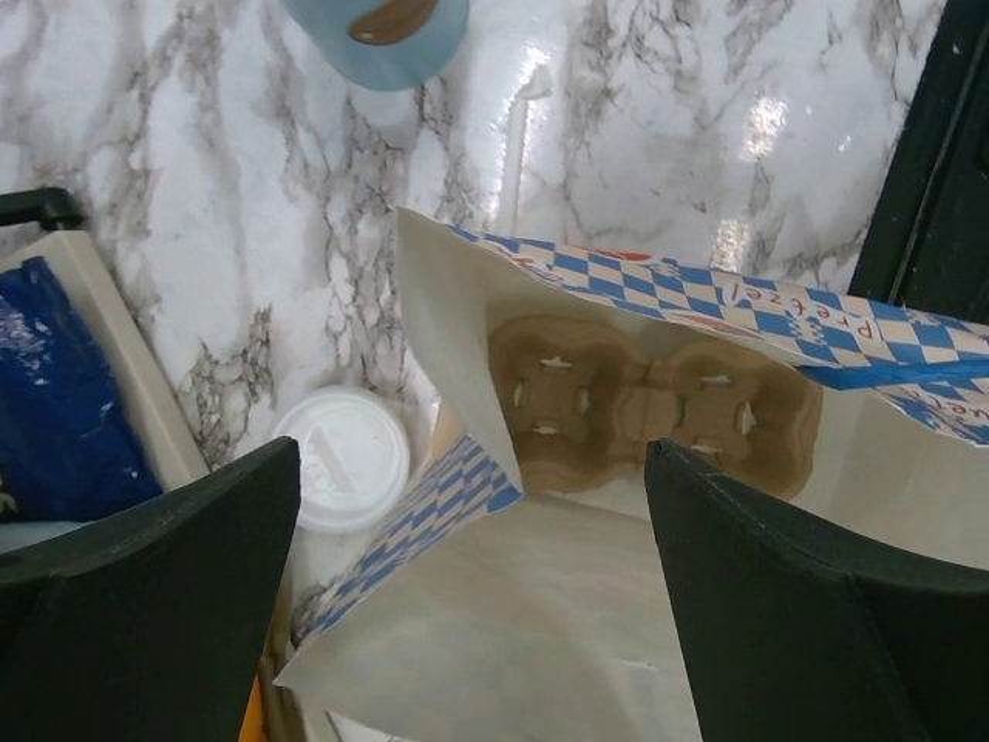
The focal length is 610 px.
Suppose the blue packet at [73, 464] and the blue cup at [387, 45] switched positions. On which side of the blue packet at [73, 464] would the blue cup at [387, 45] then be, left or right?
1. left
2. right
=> 1.
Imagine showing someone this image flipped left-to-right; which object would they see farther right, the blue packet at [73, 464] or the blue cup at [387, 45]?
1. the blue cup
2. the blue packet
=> 2.
